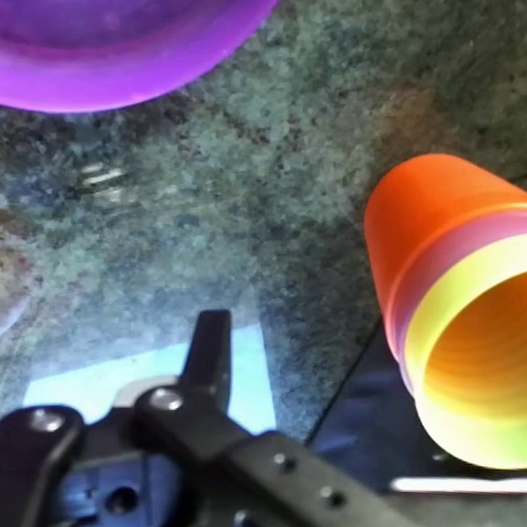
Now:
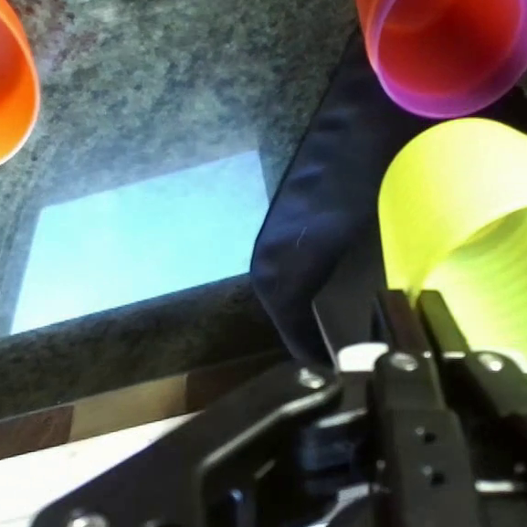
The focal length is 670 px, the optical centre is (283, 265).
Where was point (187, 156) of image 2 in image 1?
hidden
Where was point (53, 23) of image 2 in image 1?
[16, 287]
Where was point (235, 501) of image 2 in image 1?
on the gripper
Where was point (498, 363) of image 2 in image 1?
moved
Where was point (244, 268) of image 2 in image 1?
out of view
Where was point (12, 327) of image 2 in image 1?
out of view
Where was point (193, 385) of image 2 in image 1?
out of view
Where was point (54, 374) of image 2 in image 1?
out of view
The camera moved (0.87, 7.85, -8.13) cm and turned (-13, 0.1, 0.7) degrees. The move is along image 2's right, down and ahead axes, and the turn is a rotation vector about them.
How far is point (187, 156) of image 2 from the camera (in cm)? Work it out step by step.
Match in image 1: hidden, so can't triangulate
Depth by eye ~ 43.9 cm
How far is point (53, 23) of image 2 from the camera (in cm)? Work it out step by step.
Match in image 1: (16, 287)
Lens distortion: small
With the camera's turn undone = (16, 287) rotated by (13, -0.1, -0.7) degrees = (9, 137)
Parallax in y = 137 - 23 = 114 px
Pixels from centre = 137 - 265 = -128 px
Depth = (focal length * move down - pixels from centre * move ahead) / parallax = (670 * 7.85 - (-128) * (-8.13)) / 114 = (5259.5 - 1040.64) / 114 = 4218.86 / 114 = 37.0 cm
